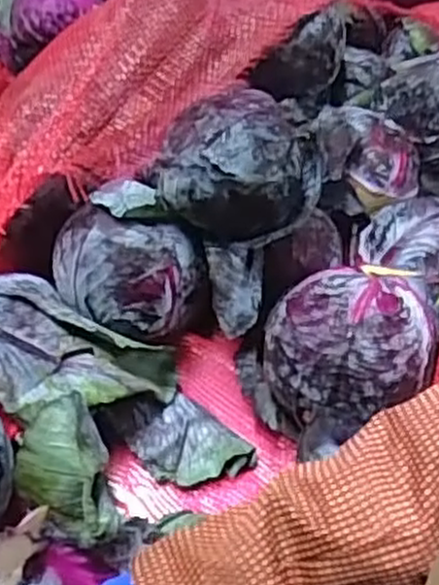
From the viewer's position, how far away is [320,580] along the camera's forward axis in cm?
40.4

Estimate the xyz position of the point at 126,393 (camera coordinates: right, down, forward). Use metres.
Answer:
(-0.073, 0.080, 0.625)

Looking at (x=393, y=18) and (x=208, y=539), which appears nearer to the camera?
(x=208, y=539)

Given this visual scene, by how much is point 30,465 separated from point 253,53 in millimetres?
424

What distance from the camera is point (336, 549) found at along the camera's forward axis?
40.2cm

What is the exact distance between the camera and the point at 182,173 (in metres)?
0.61

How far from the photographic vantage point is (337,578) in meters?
0.40

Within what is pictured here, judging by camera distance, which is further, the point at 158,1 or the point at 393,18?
the point at 393,18

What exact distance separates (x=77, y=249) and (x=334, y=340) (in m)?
0.23

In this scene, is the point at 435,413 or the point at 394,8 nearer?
the point at 435,413

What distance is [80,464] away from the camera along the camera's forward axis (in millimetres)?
538

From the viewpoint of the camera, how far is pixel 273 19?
73.5cm

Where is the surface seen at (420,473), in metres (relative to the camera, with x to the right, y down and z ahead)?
(0.104, 0.094, 0.407)

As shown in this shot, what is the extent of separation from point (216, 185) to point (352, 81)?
30.1 cm

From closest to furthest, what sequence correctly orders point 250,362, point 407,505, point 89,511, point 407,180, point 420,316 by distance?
1. point 407,505
2. point 89,511
3. point 420,316
4. point 250,362
5. point 407,180

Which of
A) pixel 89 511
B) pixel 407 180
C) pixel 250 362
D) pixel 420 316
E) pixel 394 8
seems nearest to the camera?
pixel 89 511

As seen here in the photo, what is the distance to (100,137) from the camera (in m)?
0.68

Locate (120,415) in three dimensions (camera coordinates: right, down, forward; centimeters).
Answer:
(-8.2, 10.3, 66.2)

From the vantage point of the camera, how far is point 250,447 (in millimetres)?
650

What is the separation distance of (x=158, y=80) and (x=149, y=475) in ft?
1.14

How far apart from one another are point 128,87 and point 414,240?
0.29 m

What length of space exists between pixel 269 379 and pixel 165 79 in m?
0.29

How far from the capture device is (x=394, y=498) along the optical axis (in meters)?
0.41
